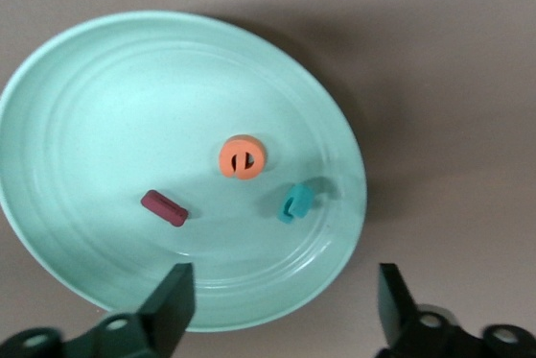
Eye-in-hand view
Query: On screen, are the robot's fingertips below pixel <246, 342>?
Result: no
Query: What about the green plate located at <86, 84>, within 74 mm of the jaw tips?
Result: no
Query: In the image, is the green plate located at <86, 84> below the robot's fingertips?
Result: no
